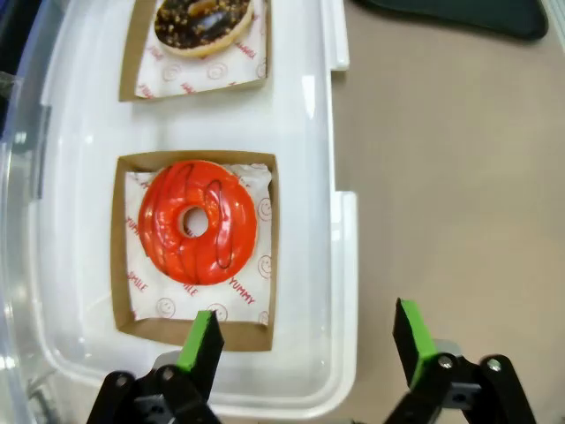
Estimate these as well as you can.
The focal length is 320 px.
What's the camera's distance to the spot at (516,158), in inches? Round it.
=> around 10 in
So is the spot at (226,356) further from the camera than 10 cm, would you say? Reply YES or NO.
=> YES
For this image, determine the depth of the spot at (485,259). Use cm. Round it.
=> around 24 cm
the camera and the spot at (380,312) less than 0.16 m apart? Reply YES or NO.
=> NO
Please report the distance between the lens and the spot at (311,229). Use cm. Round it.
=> around 25 cm
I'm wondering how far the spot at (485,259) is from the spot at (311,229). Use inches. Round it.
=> around 6 in
